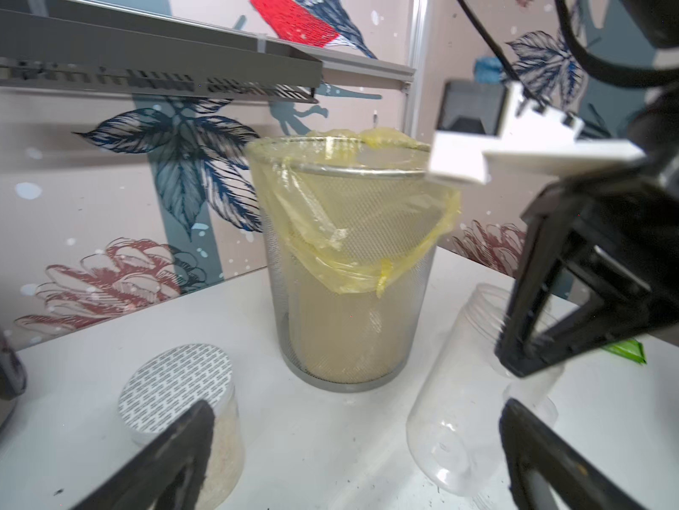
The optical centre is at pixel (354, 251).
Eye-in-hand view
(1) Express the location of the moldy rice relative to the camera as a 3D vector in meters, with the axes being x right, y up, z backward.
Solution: -0.117, -0.169, -0.256
